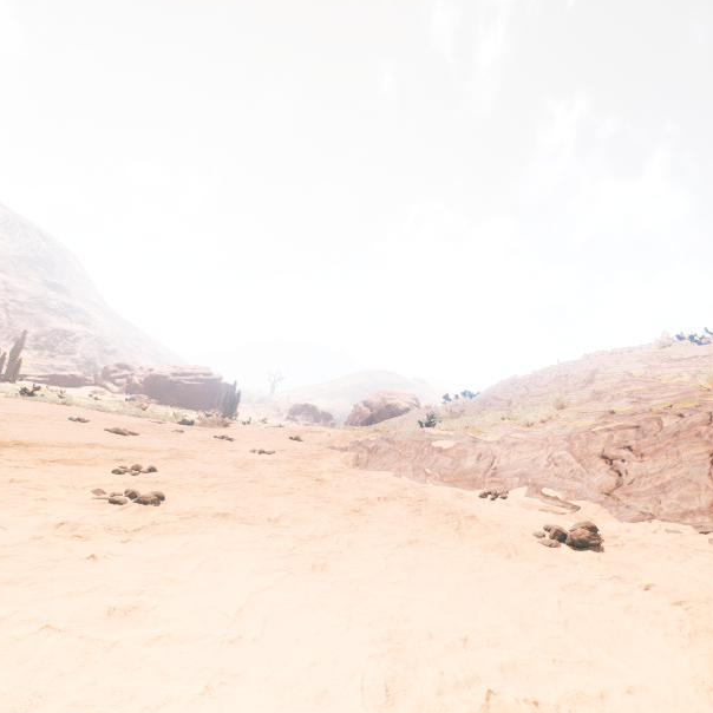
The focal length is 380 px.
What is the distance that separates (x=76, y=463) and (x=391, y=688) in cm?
503

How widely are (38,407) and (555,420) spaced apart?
14.3m

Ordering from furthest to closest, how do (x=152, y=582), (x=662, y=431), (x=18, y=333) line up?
(x=18, y=333) > (x=662, y=431) > (x=152, y=582)

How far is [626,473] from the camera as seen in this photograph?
17.7ft

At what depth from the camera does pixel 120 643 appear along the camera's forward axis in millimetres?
1541

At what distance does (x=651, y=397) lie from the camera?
772 centimetres

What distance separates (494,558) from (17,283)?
92786 mm

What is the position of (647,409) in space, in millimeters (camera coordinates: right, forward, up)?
(5206, 6846, -969)

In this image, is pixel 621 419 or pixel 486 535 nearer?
pixel 486 535

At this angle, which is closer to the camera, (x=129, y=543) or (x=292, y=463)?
(x=129, y=543)

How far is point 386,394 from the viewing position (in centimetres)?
2940

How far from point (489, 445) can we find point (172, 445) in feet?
21.7

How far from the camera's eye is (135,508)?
3440 mm

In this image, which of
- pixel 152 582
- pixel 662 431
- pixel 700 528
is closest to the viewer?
pixel 152 582

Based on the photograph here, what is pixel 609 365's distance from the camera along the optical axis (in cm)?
1179

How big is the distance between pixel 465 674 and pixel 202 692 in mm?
1245

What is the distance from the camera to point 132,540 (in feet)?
8.70

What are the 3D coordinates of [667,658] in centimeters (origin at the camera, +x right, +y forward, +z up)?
(181, 219, -176)

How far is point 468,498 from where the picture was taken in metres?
6.03

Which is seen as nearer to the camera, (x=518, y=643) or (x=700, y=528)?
(x=518, y=643)

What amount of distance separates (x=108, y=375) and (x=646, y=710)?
46.1m

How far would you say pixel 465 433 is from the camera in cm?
870

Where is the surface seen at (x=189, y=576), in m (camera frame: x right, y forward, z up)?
(-1.03, 2.28, -1.37)
